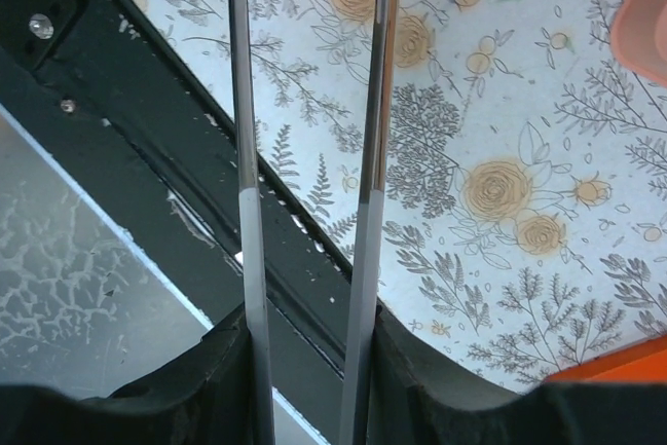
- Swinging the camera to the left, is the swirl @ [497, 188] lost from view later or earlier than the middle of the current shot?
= earlier
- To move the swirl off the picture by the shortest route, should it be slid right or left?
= right
